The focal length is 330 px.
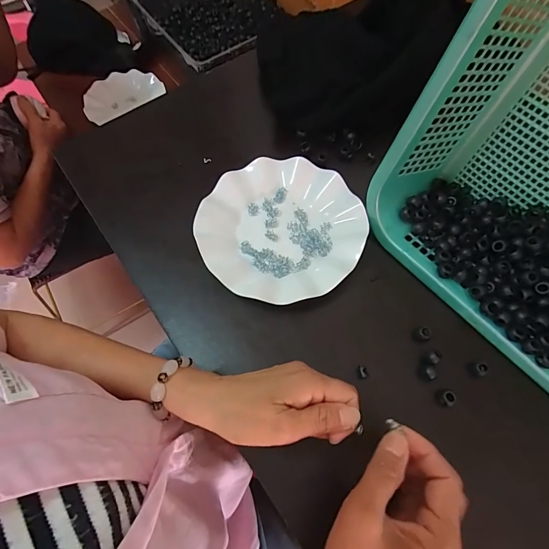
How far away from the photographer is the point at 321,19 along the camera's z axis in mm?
451

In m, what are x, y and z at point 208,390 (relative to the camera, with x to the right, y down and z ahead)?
(-0.052, 0.090, 0.257)

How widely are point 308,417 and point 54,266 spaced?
0.80 meters

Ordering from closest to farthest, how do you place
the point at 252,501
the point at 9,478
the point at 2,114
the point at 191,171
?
the point at 9,478 < the point at 252,501 < the point at 191,171 < the point at 2,114

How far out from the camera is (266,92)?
0.47 metres

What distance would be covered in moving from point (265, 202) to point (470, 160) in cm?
23.1

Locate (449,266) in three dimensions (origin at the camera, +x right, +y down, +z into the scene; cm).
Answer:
(18.2, -0.8, 34.9)

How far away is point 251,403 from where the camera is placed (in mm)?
242

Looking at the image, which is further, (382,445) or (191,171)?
(191,171)

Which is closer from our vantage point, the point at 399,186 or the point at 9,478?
the point at 9,478

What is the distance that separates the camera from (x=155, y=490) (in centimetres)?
19.5

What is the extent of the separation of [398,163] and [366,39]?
0.22 m

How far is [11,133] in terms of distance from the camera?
65.8cm

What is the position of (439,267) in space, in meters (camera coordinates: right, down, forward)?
(0.173, -0.007, 0.352)

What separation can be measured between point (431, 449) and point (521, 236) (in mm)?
234

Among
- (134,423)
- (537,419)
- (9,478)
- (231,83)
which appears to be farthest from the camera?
(231,83)

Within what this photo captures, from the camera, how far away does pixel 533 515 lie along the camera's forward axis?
11.06 inches

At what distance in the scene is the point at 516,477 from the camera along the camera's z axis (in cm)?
29.4

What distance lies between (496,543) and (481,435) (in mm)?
82

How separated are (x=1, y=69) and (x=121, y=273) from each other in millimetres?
554

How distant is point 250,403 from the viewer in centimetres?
24.2

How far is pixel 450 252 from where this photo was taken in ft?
1.18

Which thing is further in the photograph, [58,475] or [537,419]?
[537,419]
